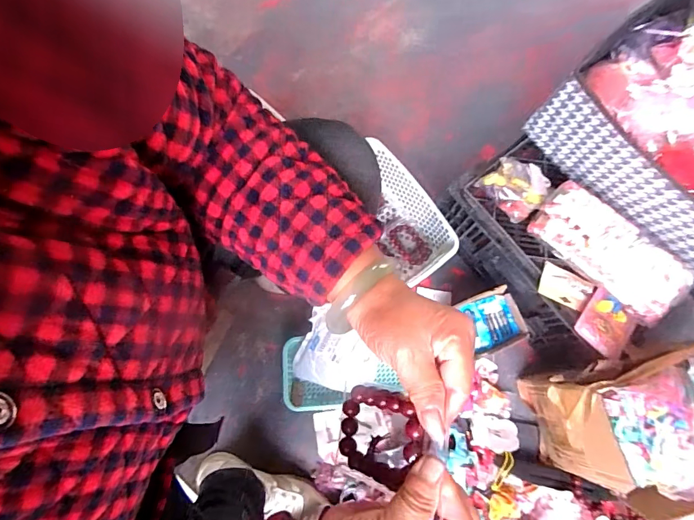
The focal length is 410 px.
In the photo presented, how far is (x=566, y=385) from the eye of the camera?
59.8cm

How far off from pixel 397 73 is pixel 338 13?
0.739 ft

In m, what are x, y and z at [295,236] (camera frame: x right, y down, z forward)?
(-0.038, -0.017, 0.300)

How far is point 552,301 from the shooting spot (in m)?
0.67

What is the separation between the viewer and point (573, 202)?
2.038 feet

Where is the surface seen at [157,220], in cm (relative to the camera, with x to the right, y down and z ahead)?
(-12.4, -2.6, 26.6)

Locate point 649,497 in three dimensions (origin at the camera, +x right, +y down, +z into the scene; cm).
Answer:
(39.5, 31.1, 53.2)

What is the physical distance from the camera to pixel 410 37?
3.313 feet

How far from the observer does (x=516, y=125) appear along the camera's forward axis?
948 mm

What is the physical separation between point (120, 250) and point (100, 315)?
0.04 meters

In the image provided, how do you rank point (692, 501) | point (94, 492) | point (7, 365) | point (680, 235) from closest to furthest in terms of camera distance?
point (7, 365) < point (94, 492) < point (692, 501) < point (680, 235)

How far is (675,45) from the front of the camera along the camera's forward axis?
0.60 metres

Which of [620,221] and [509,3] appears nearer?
[620,221]

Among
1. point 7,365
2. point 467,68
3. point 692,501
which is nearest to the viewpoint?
point 7,365

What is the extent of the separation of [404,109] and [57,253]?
3.096 ft

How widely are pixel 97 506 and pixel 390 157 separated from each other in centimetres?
73.3

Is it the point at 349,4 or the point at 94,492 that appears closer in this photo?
the point at 94,492

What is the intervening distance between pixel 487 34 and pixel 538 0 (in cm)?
22.5

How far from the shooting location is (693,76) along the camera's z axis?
58.2cm

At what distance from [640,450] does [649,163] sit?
0.38 m

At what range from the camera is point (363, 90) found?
1.03 metres

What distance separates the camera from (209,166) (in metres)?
0.32

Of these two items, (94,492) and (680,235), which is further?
(680,235)
